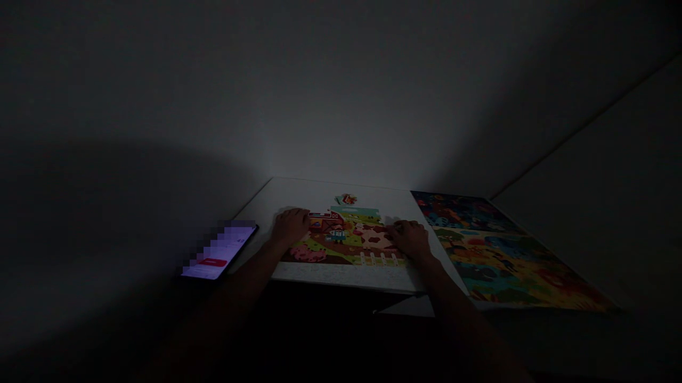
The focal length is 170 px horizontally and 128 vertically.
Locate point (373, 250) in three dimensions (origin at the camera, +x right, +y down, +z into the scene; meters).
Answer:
(0.087, 0.189, 0.405)

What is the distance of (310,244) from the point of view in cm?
40.3

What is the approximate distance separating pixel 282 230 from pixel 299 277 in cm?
13.2

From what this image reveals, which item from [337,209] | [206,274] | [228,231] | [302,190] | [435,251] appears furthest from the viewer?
[302,190]

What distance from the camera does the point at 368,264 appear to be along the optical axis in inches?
14.62

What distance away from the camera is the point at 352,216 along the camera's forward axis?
0.51 m

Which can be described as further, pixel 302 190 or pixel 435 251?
pixel 302 190

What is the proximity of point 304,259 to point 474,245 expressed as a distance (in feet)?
1.52

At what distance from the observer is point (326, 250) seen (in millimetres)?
392

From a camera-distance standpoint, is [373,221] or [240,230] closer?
[240,230]

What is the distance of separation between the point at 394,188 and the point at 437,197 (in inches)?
6.86

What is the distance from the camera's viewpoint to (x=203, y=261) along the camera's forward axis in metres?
0.33

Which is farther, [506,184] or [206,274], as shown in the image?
[506,184]

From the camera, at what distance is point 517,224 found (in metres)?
0.57

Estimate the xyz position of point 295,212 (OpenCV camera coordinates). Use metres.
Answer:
(-0.113, 0.072, 0.441)

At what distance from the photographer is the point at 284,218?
418 millimetres

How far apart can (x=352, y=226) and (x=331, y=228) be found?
6.1 cm

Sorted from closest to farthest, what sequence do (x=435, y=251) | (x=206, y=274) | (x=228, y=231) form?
(x=206, y=274)
(x=228, y=231)
(x=435, y=251)

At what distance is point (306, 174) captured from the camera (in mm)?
693

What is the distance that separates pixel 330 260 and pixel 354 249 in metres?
0.07

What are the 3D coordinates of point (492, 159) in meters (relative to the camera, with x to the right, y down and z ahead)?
(0.570, -0.163, 0.614)

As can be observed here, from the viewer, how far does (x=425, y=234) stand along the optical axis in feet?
1.46

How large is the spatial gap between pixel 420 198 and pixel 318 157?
45.9 centimetres
